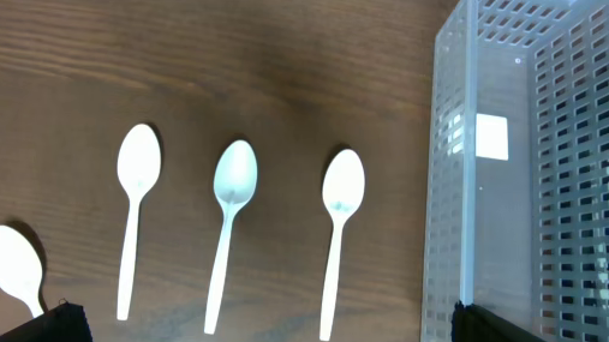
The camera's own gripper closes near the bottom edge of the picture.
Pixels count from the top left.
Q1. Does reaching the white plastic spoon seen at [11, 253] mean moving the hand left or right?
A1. left

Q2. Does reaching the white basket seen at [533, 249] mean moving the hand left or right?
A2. right

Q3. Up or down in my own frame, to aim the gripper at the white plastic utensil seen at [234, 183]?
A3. down

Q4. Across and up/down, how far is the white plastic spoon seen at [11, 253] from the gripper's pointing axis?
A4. left by 21.1 cm, down by 11.8 cm

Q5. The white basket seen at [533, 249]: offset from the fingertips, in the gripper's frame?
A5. right by 24.8 cm, down by 13.7 cm, forward by 22.7 cm

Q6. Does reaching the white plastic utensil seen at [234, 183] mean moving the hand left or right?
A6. left

